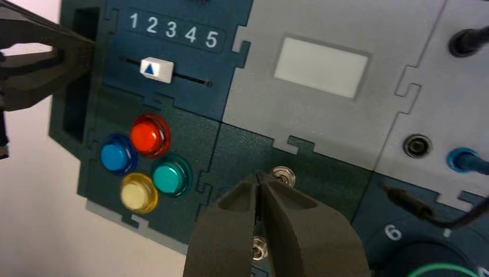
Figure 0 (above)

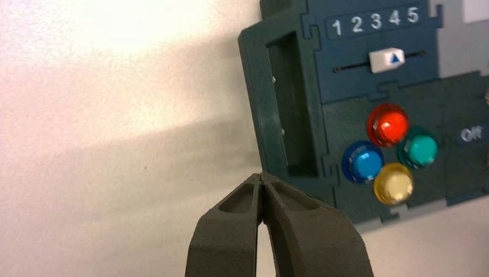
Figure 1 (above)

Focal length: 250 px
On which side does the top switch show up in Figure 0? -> Left.
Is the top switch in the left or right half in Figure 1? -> Right.
